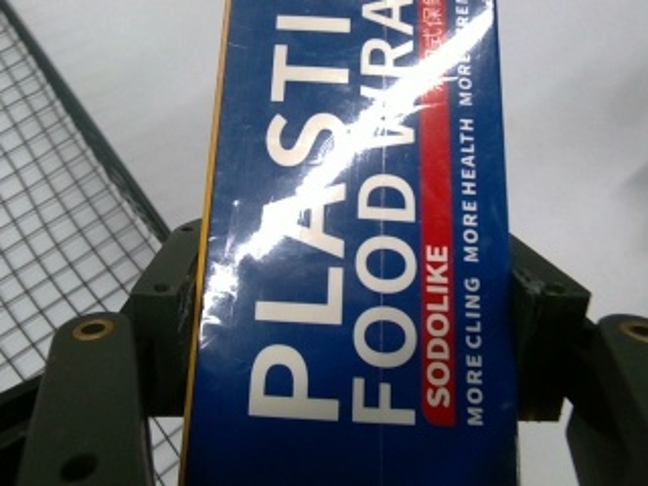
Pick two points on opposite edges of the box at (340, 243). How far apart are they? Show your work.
Physical size ~ 5.1 cm
Opposite edges: (205, 243), (507, 243)
Size in pixels = 507 - 205 = 302 px
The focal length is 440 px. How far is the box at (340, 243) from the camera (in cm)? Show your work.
Distance from the camera = focal length * physical size / size in pixels = 440 * 5.1 / 302 = 7.4 cm
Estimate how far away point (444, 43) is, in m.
0.084
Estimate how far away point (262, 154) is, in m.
0.078
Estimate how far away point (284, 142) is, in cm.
7.9
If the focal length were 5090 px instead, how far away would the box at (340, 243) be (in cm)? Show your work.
Distance from the camera = focal length * physical size / size in pixels = 5090 * 5.1 / 302 = 86.0 cm
